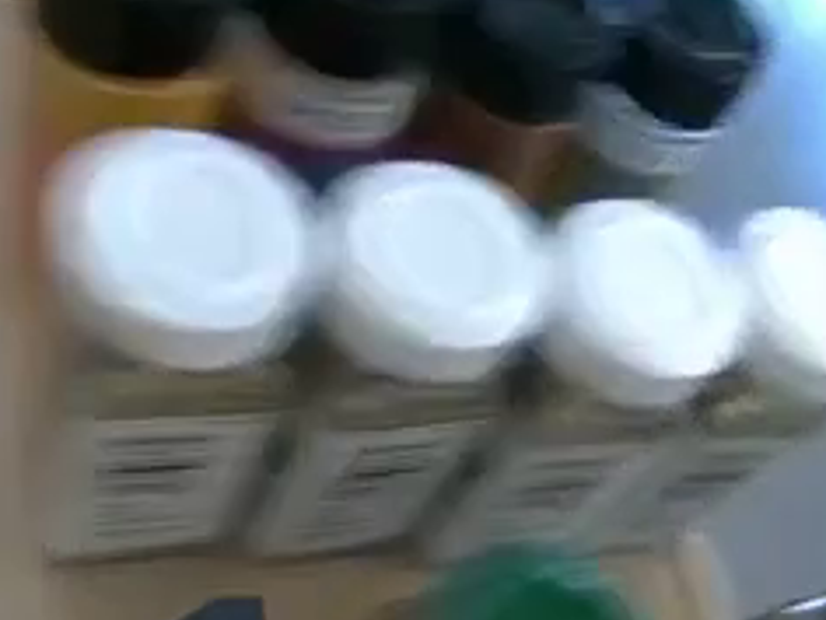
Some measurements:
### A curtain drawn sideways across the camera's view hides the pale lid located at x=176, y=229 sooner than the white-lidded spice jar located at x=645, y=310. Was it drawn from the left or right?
left

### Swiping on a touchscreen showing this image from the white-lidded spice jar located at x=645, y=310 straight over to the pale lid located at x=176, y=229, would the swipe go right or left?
left

